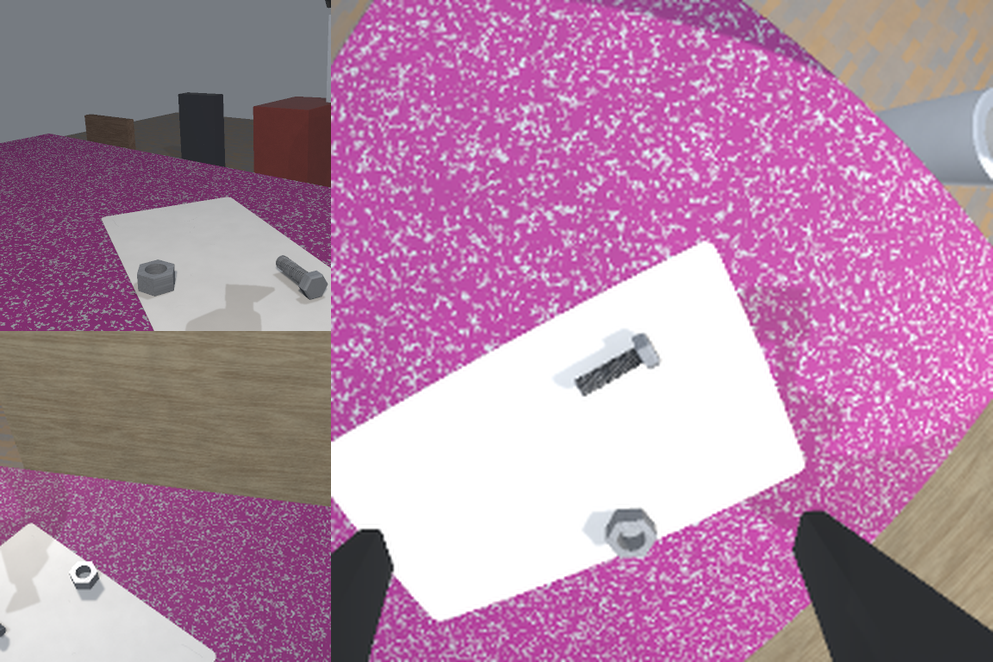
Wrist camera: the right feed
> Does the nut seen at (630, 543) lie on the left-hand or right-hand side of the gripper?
Right
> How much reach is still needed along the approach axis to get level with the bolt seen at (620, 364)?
25.5 cm
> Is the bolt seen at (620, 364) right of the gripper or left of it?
Right
